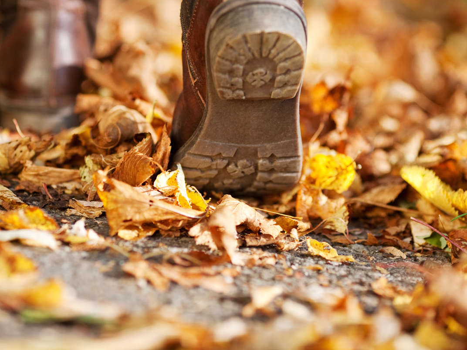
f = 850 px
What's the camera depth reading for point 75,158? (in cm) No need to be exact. 81 cm
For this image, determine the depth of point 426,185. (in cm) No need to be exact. 74 cm
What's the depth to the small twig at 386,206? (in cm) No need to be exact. 75 cm
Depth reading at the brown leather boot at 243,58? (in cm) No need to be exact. 64 cm
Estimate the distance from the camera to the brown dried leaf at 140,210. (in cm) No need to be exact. 66 cm
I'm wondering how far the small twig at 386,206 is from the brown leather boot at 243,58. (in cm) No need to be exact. 22 cm
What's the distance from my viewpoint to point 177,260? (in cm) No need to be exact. 63 cm
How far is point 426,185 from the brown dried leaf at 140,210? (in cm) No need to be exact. 26 cm
